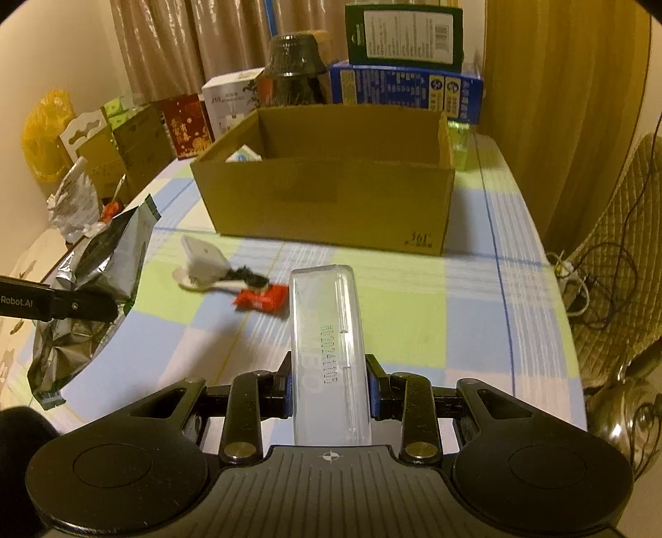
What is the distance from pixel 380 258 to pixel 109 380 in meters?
0.380

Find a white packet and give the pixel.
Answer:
(244, 156)

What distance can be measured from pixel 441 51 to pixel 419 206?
0.314 metres

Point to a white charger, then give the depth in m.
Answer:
(205, 258), 0.362 m

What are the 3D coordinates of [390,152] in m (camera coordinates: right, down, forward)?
(0.107, -0.232, 0.501)

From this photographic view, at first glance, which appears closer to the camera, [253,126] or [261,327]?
[261,327]

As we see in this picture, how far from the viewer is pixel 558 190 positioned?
689 mm

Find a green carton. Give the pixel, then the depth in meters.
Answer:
[403, 35], 0.385 meters

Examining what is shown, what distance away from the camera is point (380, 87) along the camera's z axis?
1.553ft

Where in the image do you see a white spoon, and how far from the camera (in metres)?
[206,285], 0.381 metres

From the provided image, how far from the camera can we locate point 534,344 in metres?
0.287

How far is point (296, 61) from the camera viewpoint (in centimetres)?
45.7

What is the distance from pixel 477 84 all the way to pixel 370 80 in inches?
7.52

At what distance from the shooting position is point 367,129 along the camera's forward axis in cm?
47.7

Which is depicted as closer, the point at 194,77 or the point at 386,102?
the point at 386,102

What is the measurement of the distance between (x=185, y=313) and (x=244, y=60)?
1.536 metres

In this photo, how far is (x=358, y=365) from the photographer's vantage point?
0.355 feet

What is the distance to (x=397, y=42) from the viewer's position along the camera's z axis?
400 mm

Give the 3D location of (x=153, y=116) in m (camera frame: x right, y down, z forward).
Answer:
(-0.848, -0.814, 1.162)

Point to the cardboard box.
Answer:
(331, 203)

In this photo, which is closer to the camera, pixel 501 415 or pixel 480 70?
pixel 501 415

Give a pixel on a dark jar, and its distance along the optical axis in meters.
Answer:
(293,66), 0.463 meters

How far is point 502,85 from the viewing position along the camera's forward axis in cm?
53.6
